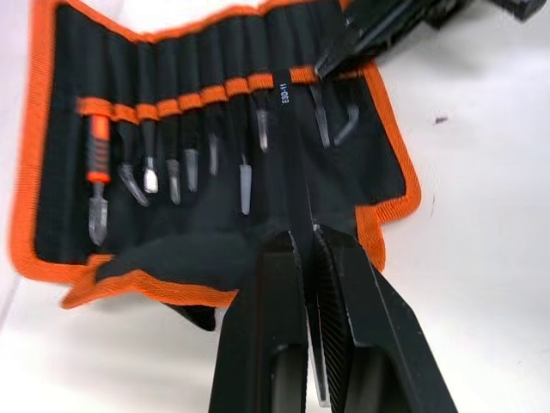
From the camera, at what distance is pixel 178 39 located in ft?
0.737

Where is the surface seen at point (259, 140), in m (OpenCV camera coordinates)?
(-0.009, -0.036, 0.189)

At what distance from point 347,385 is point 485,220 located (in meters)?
0.134

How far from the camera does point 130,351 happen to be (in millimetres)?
161

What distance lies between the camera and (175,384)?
15.3 centimetres

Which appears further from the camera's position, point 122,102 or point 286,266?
point 122,102

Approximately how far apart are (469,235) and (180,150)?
0.158 metres

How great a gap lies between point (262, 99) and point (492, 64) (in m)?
0.133

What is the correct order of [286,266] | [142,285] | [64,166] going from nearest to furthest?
[286,266], [142,285], [64,166]

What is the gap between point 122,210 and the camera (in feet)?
0.604

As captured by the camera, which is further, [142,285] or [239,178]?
[239,178]

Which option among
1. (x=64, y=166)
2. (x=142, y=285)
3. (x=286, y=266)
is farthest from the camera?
(x=64, y=166)

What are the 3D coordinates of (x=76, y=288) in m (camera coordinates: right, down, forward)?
(-0.091, 0.038, 0.153)

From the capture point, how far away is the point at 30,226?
0.162 m

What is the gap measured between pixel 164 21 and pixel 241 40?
68mm

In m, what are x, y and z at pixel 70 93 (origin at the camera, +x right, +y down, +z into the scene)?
(-0.115, -0.063, 0.189)

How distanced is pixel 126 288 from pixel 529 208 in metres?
0.185

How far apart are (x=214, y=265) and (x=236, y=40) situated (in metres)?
0.147

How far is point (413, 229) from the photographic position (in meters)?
0.164

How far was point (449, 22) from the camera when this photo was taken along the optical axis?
20.5 cm

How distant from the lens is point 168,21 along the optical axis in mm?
241

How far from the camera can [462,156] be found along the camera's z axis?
174mm

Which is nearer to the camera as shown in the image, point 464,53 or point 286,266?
point 286,266
